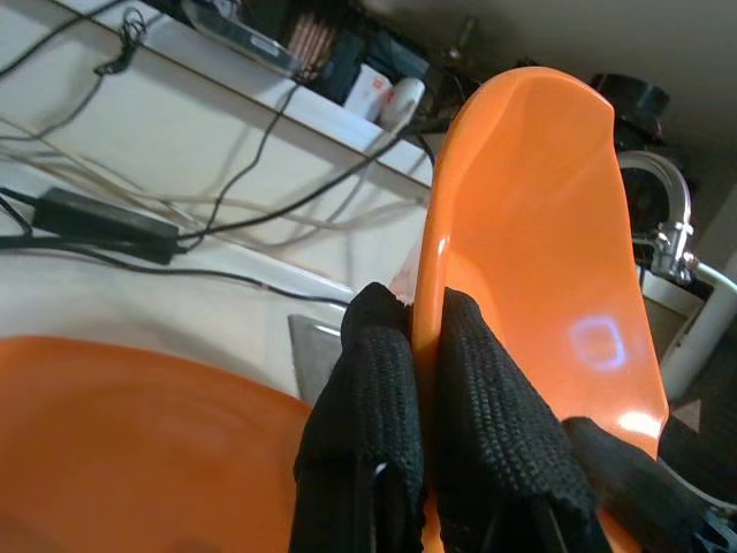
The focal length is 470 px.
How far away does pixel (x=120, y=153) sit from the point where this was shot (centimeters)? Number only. 51.0
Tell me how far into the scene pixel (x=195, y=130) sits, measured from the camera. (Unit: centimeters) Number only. 51.7
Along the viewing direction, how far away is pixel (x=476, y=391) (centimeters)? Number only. 6.3
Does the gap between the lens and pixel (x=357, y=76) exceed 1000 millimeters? no
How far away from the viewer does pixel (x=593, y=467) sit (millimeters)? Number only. 191
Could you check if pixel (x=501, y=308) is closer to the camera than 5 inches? no
